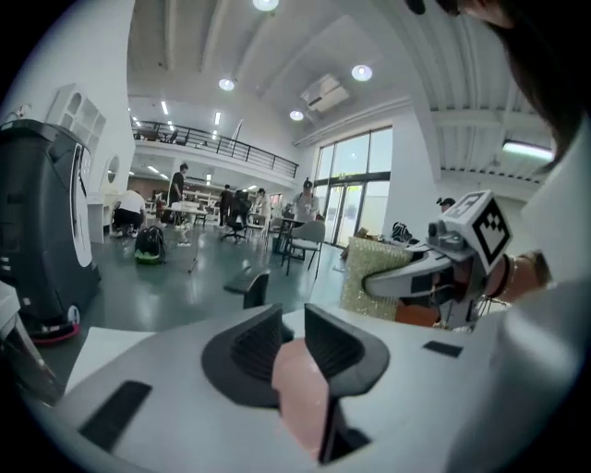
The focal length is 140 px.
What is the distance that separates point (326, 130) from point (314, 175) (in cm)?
196.4

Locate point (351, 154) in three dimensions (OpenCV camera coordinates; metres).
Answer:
(2.156, -3.039, 4.538)

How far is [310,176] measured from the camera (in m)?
5.789

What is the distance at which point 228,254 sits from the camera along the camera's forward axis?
2.171m

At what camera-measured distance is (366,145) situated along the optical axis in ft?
13.259

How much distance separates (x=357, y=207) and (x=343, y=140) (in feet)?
9.571

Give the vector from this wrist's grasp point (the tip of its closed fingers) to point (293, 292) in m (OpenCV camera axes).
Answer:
(-0.012, 0.568, 1.358)

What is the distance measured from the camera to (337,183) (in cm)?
499.7

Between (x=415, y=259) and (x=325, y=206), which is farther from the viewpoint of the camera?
(x=325, y=206)

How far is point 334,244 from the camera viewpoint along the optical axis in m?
5.017

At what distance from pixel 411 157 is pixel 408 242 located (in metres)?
2.273

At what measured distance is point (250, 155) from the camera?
5.364 metres

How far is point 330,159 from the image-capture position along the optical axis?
532.9cm

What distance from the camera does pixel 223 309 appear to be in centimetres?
92.0

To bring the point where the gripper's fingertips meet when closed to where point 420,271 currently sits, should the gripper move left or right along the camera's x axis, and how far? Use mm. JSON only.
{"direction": "right", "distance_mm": 125}

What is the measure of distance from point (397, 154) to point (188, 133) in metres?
7.065

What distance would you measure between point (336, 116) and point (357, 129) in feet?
3.345

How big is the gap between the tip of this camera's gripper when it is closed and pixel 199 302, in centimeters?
118.6

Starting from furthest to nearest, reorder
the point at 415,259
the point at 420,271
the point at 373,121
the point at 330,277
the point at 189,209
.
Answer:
the point at 373,121, the point at 330,277, the point at 189,209, the point at 415,259, the point at 420,271

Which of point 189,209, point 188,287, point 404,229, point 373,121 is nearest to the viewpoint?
point 188,287

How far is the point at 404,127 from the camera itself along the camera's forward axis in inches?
105.28

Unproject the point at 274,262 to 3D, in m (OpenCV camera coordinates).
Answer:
(-0.313, 0.446, 2.276)

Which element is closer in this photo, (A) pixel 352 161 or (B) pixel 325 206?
(A) pixel 352 161

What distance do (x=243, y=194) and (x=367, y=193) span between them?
3727 mm

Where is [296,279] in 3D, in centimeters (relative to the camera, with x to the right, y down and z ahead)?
(4.5, 58.7, 182.7)

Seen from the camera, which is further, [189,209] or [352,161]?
[352,161]

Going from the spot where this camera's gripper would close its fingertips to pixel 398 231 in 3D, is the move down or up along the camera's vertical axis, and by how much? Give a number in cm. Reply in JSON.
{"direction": "up", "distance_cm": 15.5}
